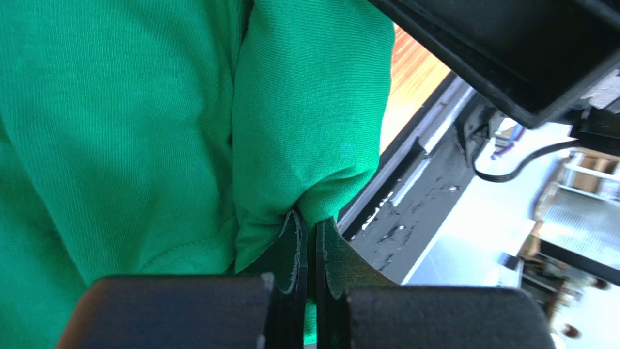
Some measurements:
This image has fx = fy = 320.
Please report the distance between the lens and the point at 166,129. Approx. 12.3 cm
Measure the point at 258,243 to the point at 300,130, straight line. Approx. 5.6 cm
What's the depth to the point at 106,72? Approx. 10.5 cm
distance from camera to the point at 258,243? Approx. 14.3 cm
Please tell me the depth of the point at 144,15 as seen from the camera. Approx. 10.7 cm
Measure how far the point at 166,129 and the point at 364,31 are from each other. Approx. 8.5 cm
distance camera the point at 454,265 Approx. 42.5 cm
